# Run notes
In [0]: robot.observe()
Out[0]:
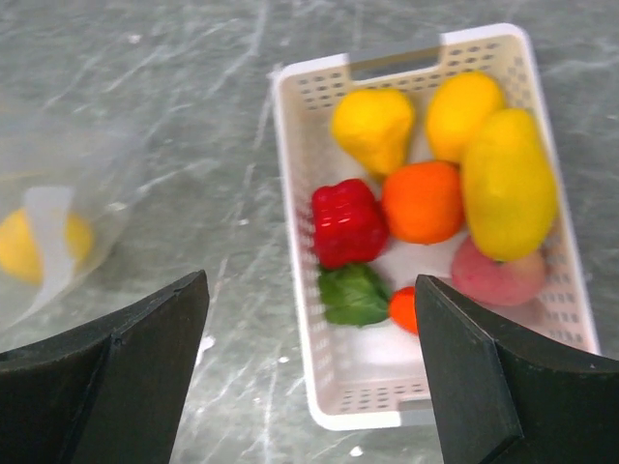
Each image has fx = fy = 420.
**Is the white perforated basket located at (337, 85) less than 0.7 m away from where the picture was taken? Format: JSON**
{"value": true}

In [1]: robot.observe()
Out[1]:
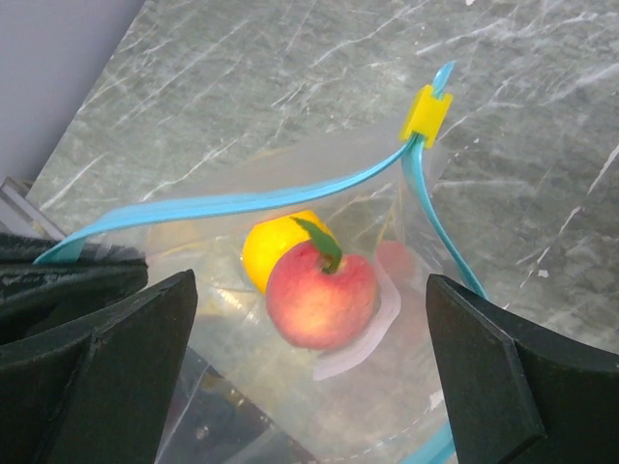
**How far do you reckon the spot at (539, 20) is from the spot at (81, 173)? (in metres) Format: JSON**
{"value_m": 0.500}

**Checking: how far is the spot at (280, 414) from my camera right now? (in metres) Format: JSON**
{"value_m": 0.399}

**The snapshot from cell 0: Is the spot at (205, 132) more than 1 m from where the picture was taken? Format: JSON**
{"value": false}

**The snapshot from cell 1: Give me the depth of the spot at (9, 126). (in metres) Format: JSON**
{"value_m": 0.481}

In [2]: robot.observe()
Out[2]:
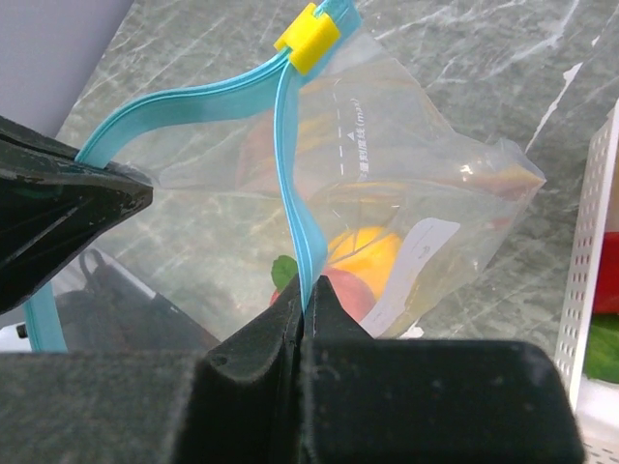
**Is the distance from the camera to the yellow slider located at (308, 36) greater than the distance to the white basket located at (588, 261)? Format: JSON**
{"value": false}

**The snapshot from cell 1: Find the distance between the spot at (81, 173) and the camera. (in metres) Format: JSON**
{"value_m": 0.494}

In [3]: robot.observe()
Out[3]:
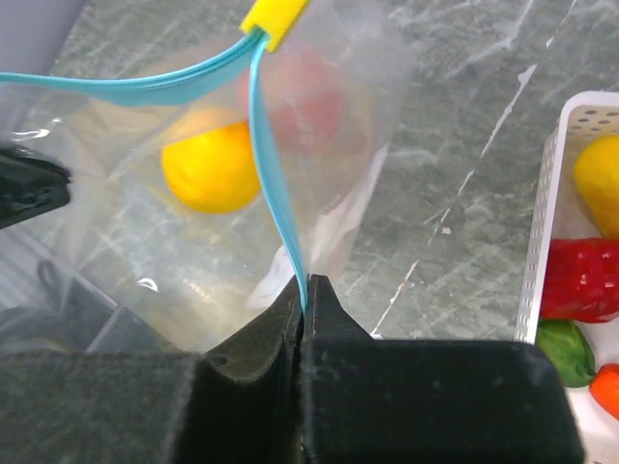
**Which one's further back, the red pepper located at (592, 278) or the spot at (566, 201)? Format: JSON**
{"value": "spot at (566, 201)"}

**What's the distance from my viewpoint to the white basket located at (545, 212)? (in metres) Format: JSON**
{"value_m": 0.307}

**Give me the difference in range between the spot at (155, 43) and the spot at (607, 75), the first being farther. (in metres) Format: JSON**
{"value_m": 0.130}

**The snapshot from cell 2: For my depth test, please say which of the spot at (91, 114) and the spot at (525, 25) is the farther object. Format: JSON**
{"value": "spot at (91, 114)"}

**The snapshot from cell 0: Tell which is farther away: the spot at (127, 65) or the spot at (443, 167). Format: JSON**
{"value": "spot at (127, 65)"}

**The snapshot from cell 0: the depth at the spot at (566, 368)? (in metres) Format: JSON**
{"value_m": 0.064}

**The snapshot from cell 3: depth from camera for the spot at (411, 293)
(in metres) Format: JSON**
{"value_m": 0.401}

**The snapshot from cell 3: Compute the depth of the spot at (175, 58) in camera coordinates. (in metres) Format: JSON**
{"value_m": 0.486}

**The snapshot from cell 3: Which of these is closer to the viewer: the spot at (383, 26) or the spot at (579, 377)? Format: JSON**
{"value": "spot at (579, 377)"}

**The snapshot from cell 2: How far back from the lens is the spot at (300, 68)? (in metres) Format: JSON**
{"value_m": 0.096}

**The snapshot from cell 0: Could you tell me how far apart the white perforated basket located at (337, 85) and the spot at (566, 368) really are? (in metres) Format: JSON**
{"value_m": 0.348}

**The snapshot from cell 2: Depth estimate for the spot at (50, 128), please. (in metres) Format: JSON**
{"value_m": 0.562}

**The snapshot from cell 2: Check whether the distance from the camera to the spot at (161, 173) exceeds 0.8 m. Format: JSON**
{"value": false}

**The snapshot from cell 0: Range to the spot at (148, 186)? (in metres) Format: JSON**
{"value_m": 0.461}

